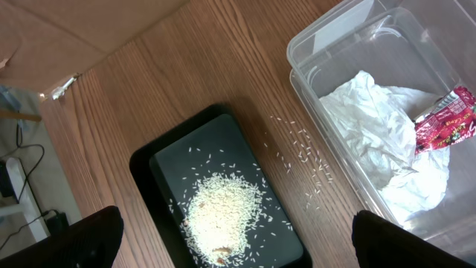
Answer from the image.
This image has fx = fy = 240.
The side of the gripper that the black tray at (164, 160) is on is the left.
In the gripper's forward direction, the gap from the tips to the black tray at (164, 160) measures 0.277m.
